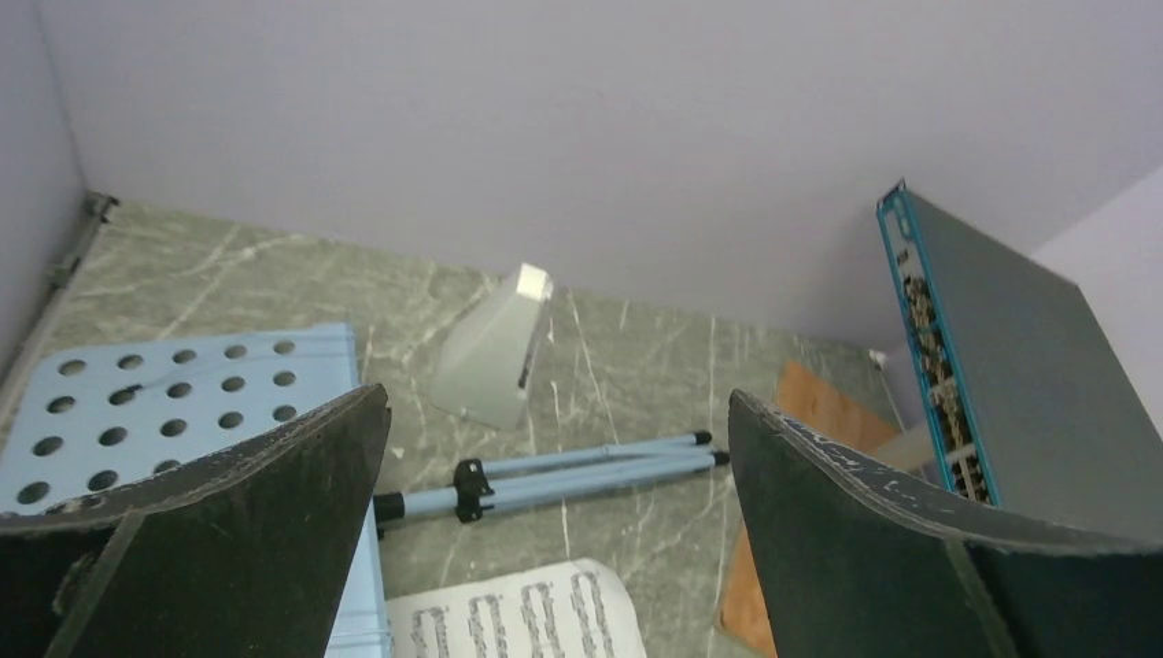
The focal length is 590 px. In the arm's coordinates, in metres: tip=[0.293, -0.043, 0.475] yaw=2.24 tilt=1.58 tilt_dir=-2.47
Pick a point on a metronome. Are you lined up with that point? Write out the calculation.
Metronome: pixel (493, 350)
Spot straight below the gripper: below the image
Error right in the image ≈ 0.056 m
Error up in the image ≈ 0.273 m
Image right, in the arm's axes = (cos(yaw), sin(yaw)) = (cos(2.24), sin(2.24)) = (-0.620, 0.784)
Image up, in the arm's axes = (-sin(yaw), cos(yaw)) = (-0.784, -0.620)
Move = error right × image right + error up × image up = 0.056 × (-0.620, 0.784) + 0.273 × (-0.784, -0.620) = (-0.249, -0.125) m
New position = tip + move = (0.293, -0.043) + (-0.249, -0.125) = (0.044, -0.168) m
Distance to move = √((-0.249)² + (-0.125)²) = 0.279 m
Lined up (within 0.02 m)? 0.279 ≥ 0.02, so no
